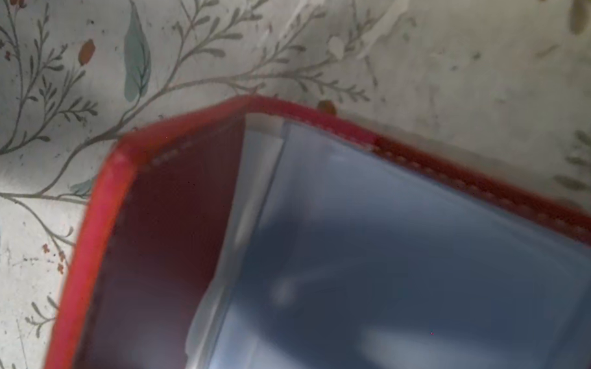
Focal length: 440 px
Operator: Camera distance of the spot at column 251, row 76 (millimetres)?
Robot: 120 mm.
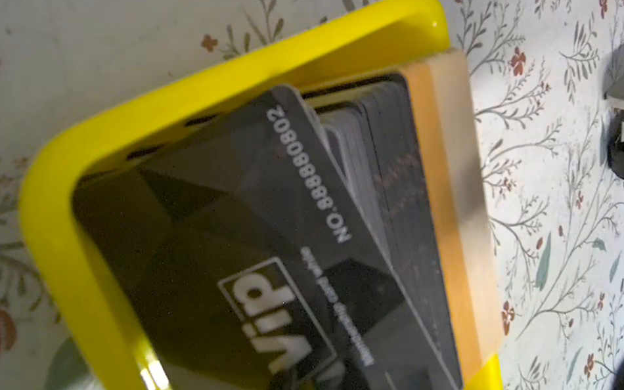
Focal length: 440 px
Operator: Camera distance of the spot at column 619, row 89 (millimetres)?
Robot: 306 mm.
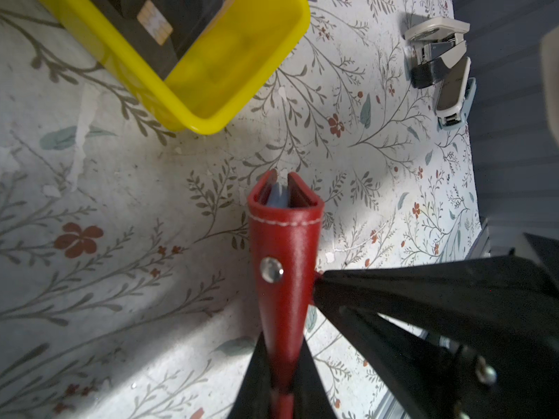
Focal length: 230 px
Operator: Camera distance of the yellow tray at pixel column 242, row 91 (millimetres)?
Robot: 95 mm.
